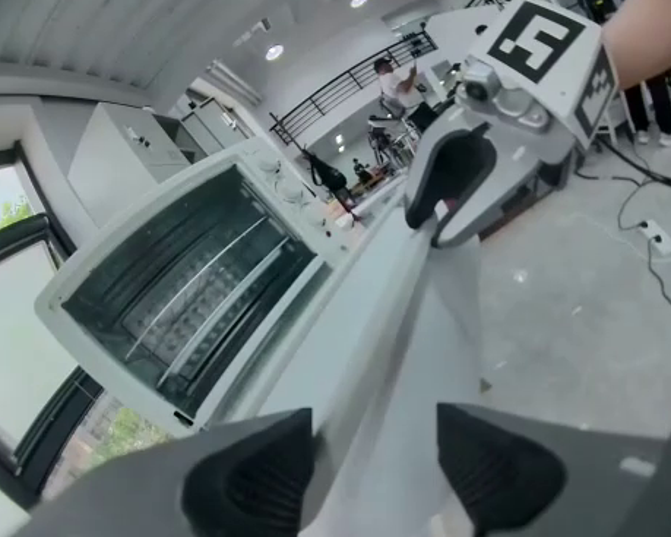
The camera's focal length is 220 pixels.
### What's the spatial distance between the spot at [399, 97] and the spot at [203, 195]? Report lengths in meters.
2.862 m

### How much greater is the camera distance to the spot at [399, 97] than to the spot at [274, 169]? Report lengths in meters.
1.883 m

### Depth reading at the spot at [203, 195]? Report lengths in meters.
0.339 m

### How far away does the spot at [244, 141] sit from the point where this was shot? Report lengths in meters.
0.356 m

### If you stretched a string from the spot at [195, 296] straight to the spot at [290, 101], how long would it be? Report lengths in meters.
6.957 m

### Estimate the true distance between the spot at [274, 169] and the spot at [262, 230]. Report lengths in meters.
0.115 m

### how far away is the spot at [290, 101] from the camera in this shot
Report lengths in meters.
5.532 m

### What distance is the spot at [195, 296] from the camera at? Report lengths in meters.
0.461 m

